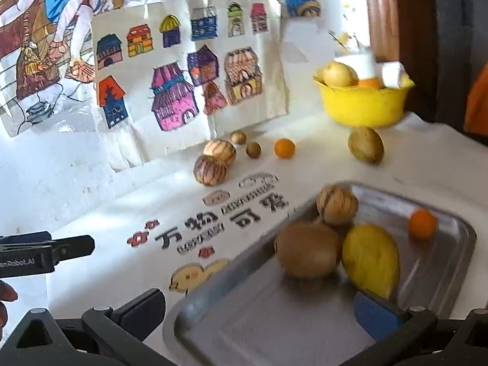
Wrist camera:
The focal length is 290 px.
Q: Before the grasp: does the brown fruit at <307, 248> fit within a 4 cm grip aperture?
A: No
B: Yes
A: A
